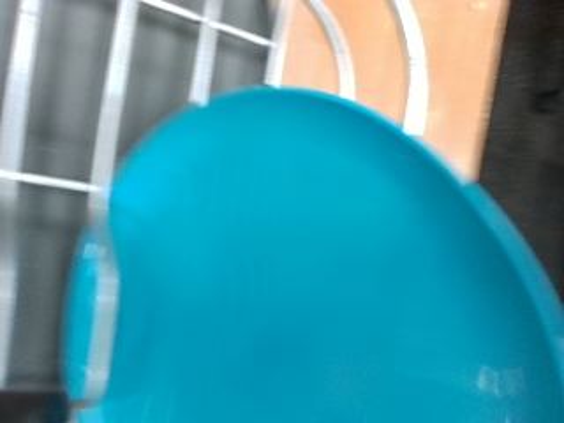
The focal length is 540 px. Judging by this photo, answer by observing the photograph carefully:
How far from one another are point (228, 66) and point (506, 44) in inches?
54.14

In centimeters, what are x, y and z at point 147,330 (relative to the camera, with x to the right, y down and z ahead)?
(-5.3, 4.4, 20.0)

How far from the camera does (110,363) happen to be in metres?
0.203

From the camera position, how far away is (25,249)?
0.677 ft

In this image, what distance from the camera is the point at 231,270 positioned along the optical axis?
0.187m

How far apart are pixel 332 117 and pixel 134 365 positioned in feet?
0.391

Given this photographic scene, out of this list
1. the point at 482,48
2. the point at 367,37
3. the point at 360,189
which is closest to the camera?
the point at 360,189

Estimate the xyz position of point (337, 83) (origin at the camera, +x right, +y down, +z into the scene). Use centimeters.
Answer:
(2.6, -7.1, 30.3)

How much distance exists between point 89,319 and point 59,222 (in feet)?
0.131

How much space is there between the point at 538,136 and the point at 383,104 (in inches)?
54.11

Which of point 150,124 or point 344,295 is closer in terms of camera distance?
point 344,295

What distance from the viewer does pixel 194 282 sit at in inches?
7.60

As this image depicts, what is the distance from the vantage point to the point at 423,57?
13.23 inches

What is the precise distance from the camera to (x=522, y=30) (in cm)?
144.9

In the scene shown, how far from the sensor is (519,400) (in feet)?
0.450

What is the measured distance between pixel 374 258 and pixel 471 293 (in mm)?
30

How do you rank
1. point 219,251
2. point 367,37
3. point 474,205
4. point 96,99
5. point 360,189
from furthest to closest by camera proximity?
point 367,37
point 96,99
point 219,251
point 360,189
point 474,205

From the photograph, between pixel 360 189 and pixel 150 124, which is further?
pixel 150 124

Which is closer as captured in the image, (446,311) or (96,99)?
(446,311)

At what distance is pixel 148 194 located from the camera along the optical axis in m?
0.193

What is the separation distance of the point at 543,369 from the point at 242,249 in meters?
0.097

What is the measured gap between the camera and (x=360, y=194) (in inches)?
6.38

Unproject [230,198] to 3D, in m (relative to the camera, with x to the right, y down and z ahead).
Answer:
(-0.021, -0.004, 0.183)
